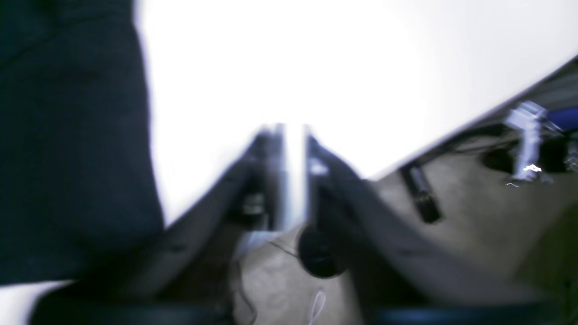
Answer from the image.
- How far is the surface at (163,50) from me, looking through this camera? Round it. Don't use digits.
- Sixteen centimetres.
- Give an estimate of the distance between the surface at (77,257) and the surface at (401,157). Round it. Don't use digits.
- Twenty-one centimetres.
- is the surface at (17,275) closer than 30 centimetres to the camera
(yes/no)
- Yes.
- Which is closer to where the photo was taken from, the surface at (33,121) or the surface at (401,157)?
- The surface at (33,121).
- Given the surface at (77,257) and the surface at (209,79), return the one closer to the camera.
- The surface at (77,257).
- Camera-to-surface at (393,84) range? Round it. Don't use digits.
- Nineteen centimetres.
